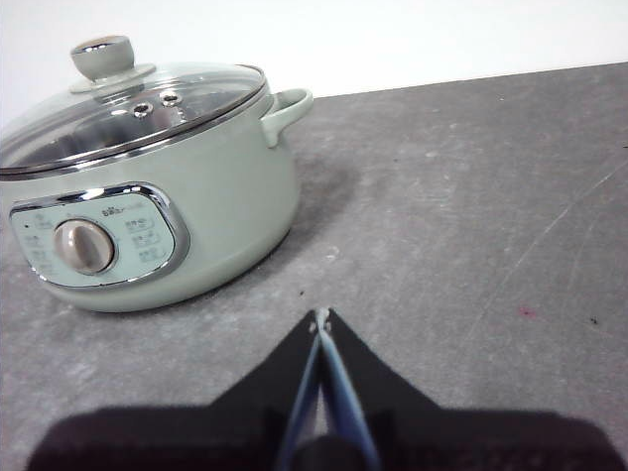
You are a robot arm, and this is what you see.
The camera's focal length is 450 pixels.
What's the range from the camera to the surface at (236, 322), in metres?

0.337

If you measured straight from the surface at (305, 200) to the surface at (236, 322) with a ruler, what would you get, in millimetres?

184

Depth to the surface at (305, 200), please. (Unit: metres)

0.482

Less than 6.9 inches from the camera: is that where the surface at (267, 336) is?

no

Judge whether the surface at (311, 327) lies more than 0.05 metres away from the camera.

yes

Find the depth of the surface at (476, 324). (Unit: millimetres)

285

